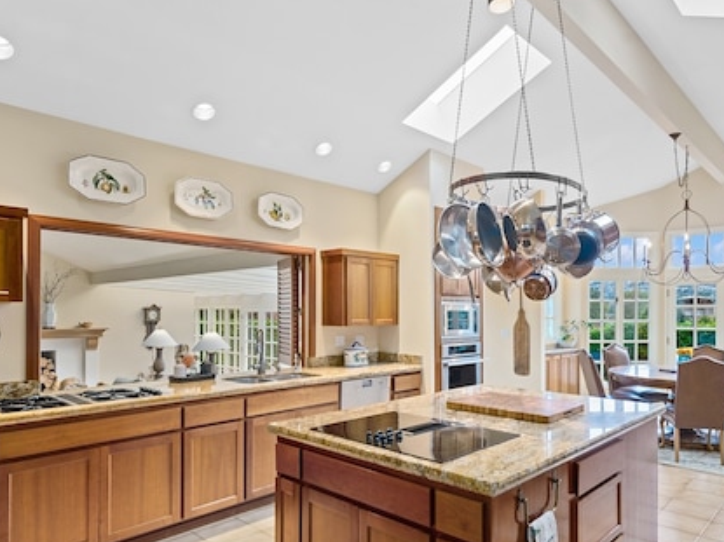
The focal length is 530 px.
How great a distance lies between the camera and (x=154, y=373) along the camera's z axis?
12.9ft

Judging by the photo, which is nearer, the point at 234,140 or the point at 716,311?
the point at 234,140

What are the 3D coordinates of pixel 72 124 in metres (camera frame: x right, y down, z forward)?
(-1.78, -0.90, 3.58)

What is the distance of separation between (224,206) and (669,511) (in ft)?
12.7

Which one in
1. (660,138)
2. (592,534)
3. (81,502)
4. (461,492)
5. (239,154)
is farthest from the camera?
(660,138)

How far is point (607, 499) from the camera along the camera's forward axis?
215 centimetres

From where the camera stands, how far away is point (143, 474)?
10.5 feet

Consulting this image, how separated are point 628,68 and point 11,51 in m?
3.55

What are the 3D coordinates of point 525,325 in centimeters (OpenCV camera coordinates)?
(79, 26, 249)

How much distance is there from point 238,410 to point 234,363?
0.83 meters

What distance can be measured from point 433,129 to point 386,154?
18.6 inches

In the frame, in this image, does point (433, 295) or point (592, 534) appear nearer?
point (592, 534)

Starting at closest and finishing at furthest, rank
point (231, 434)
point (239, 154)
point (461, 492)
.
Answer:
point (461, 492) → point (231, 434) → point (239, 154)

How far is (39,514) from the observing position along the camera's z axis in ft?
9.35

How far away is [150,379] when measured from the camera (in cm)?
390

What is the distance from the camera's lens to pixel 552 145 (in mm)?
5314

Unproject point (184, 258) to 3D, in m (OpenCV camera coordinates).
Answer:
(-1.30, -0.08, 4.14)

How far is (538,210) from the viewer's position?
234cm

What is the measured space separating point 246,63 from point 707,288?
6.22 meters

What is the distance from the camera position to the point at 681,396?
425cm

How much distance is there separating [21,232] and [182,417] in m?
1.37

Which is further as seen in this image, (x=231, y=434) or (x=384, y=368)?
(x=384, y=368)

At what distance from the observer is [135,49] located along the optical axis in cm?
326
